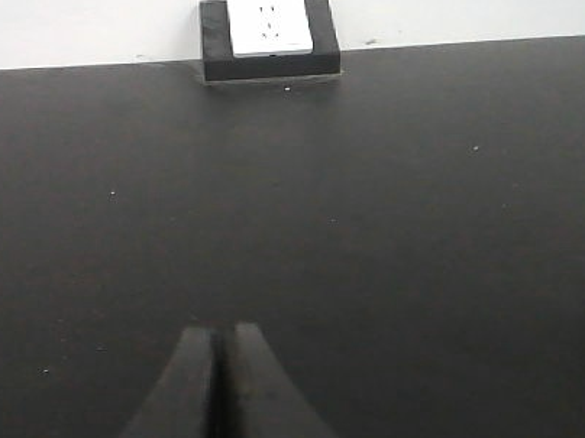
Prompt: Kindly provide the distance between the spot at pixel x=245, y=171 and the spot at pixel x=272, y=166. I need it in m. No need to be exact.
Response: That's roughly 0.02 metres.

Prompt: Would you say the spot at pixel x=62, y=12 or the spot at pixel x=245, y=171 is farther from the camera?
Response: My answer is the spot at pixel x=62, y=12.

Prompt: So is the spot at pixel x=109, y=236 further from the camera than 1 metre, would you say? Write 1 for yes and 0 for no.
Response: 0

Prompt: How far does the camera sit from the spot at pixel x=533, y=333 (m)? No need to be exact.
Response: I'd say 0.38 metres.

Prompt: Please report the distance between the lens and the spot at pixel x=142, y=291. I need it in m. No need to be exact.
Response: The spot at pixel x=142, y=291 sits about 0.41 metres away.

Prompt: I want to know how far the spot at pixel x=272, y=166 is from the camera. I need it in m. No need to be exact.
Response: Roughly 0.56 metres from the viewpoint.

